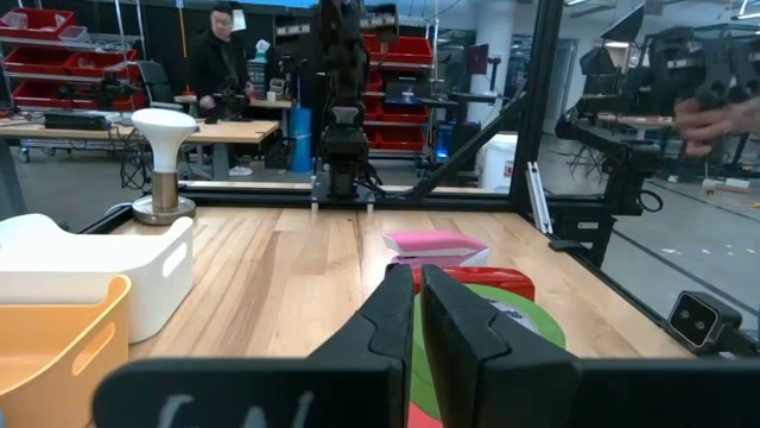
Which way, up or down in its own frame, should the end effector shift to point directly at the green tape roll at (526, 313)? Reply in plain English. Go down.
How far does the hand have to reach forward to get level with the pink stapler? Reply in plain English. Approximately 34.5 cm.
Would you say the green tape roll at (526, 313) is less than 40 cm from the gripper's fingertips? yes
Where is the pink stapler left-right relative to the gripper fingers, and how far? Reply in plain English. 6.3 cm right, approximately.
